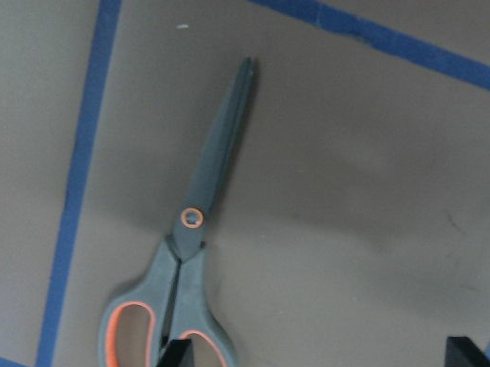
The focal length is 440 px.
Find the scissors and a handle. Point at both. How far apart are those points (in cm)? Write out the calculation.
Scissors: at (170, 292), depth ≈ 22.2 cm
Handle: at (193, 319), depth ≈ 22.5 cm
Offset in the image plane ≈ 1.8 cm
Depth offset = 22.5 - 22.2 = 0.3 cm
Total distance = √(offset in the image plane² + depth offset²) = √(1.8² + 0.3²) = 1.8 cm
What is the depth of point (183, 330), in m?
0.227
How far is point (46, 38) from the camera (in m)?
0.201
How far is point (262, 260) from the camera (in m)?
0.228
